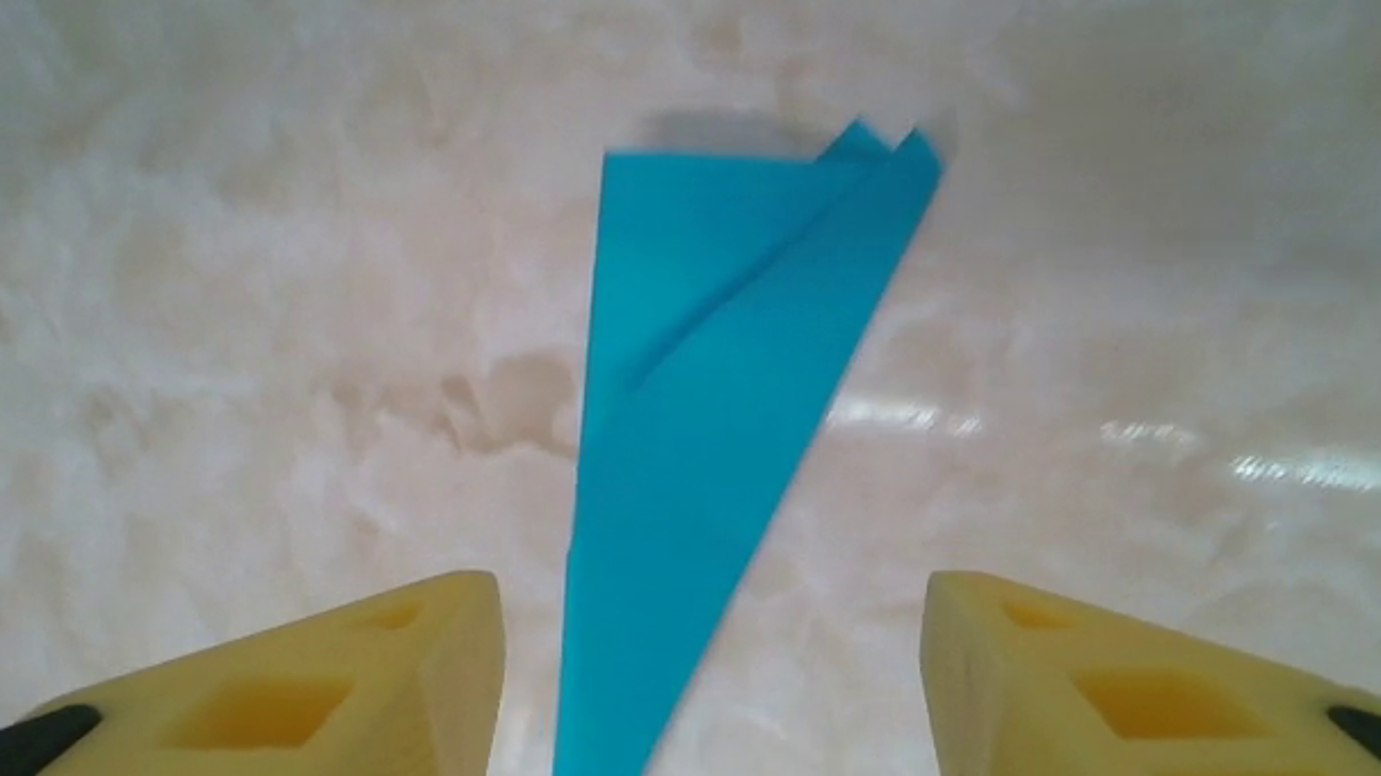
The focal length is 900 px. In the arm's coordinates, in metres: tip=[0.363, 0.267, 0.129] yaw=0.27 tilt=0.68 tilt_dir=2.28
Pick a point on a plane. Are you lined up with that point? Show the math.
Plane: pixel (731, 380)
Spot straight below the gripper: (875, 505)
Error right in the image ~ -0.033 m
Error up in the image ~ 0.029 m
Image right, in the arm's axes = (cos(yaw), sin(yaw)) = (cos(0.27), sin(0.27)) = (0.964, 0.267)
Image up, in the arm's axes = (-sin(yaw), cos(yaw)) = (-0.267, 0.964)
Move = error right * image right + error up * image up = -0.033 * (0.964, 0.267) + 0.029 * (-0.267, 0.964) = (-0.040, 0.019) m
New position = tip + move = (0.363, 0.267) + (-0.040, 0.019) = (0.323, 0.286) m
Length of the move = sqrt((-0.040)**2 + 0.019**2) = 0.044 m
Lined up (within 0.02 m)? 0.044 >= 0.02, so no
